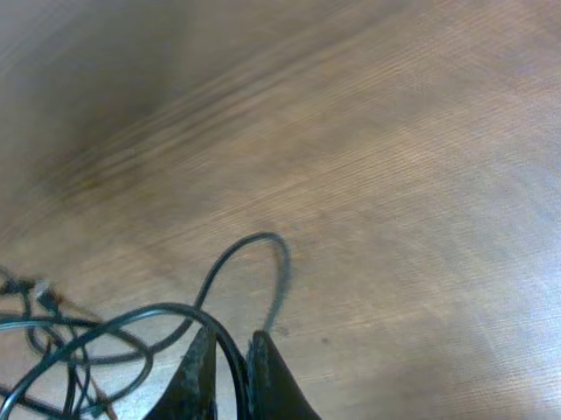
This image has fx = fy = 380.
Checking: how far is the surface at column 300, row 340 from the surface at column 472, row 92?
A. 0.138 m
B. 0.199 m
B. 0.199 m
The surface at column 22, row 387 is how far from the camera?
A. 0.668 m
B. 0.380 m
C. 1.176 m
B. 0.380 m
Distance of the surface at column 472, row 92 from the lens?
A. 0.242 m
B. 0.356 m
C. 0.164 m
A. 0.242 m
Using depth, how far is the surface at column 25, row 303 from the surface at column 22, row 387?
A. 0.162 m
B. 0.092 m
B. 0.092 m
